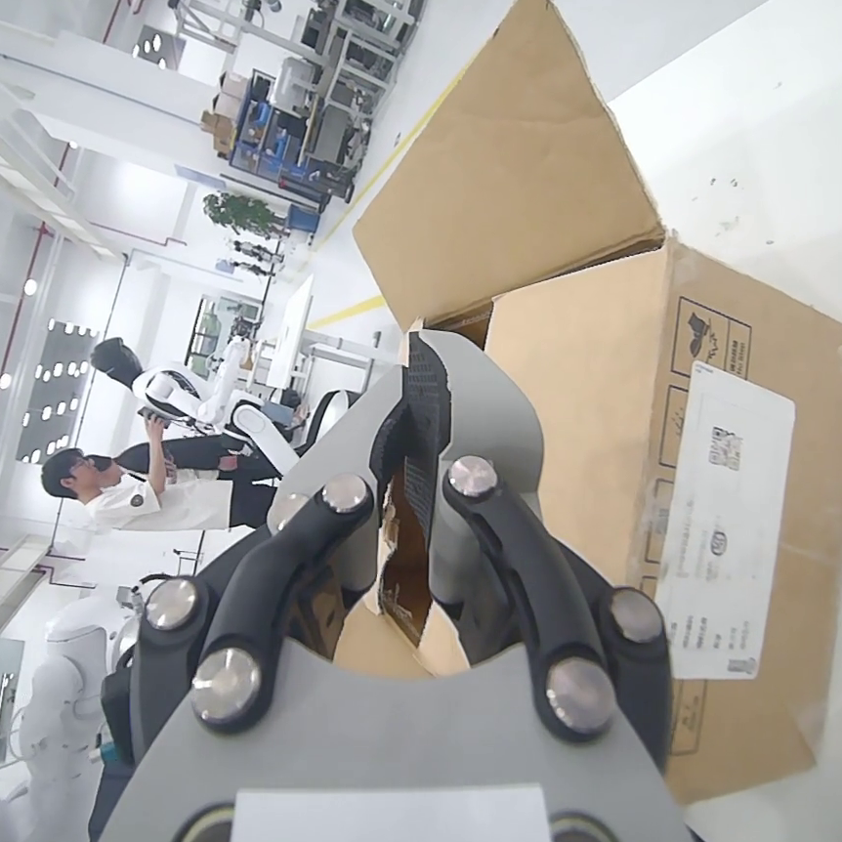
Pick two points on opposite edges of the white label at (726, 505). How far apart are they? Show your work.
Actual span ≈ 12.7 cm
Edges: (699, 679), (746, 381)
Apparent span = sqrt((746 - 699)^2 + (679 - 381)^2) = 302 px
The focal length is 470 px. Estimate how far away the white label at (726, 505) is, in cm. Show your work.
Distance = focal length * actual span / apparent span = 470 * 12.7 / 302 = 19.8 cm
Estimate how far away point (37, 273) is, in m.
6.673
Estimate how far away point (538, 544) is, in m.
0.075
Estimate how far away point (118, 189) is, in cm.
695.6
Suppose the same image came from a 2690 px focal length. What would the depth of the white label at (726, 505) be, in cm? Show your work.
Distance = focal length * actual span / apparent span = 2690 * 12.7 / 302 = 113.1 cm
